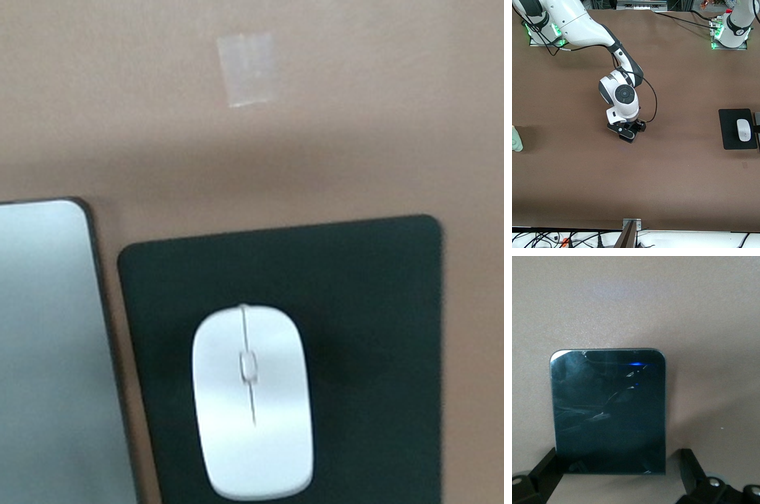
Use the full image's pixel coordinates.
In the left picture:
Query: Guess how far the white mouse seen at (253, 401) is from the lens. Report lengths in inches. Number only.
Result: 13
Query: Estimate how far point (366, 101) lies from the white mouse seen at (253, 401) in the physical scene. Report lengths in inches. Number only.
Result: 6
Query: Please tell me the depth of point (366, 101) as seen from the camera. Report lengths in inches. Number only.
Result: 12
